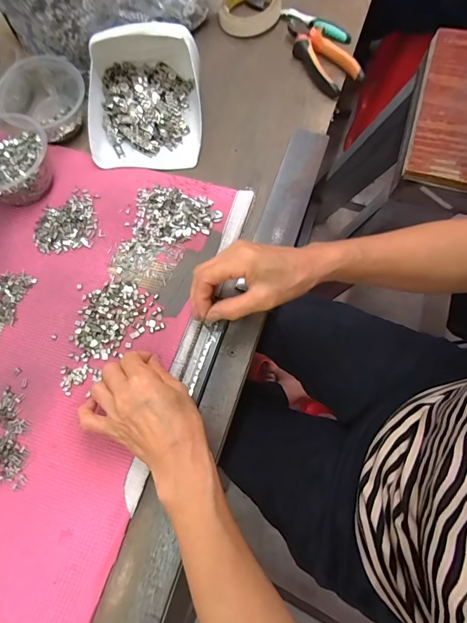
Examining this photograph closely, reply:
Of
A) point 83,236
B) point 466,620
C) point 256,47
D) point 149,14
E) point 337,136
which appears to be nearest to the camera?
point 466,620

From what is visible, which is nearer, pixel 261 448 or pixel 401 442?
pixel 401 442

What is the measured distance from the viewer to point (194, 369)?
1.168ft

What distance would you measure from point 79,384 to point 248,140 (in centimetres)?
38.8

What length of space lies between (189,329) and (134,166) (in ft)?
0.81

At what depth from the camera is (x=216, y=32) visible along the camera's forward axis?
21.66 inches

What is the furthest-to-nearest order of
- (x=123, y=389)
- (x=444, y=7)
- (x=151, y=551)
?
(x=444, y=7) > (x=151, y=551) > (x=123, y=389)

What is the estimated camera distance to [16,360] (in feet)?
1.23

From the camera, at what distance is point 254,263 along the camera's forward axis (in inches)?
12.48

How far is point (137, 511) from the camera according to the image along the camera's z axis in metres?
0.34

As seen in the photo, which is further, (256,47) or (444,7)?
(444,7)

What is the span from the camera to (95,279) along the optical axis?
407 mm

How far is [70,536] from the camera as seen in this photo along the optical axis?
0.33m

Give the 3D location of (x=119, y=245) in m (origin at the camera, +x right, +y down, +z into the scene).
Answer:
(-0.146, -0.084, 0.419)

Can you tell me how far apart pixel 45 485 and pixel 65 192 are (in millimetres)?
353

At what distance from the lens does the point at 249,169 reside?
18.53 inches

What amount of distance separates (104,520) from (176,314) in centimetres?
21.8

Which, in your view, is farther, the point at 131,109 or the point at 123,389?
the point at 131,109

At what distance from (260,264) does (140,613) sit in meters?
0.34

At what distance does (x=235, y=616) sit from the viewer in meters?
0.26

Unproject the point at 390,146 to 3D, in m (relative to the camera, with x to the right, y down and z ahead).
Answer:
(0.350, -0.381, 0.824)

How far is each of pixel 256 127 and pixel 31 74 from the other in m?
0.34

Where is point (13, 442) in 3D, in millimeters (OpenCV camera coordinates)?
(-234, 136, 347)
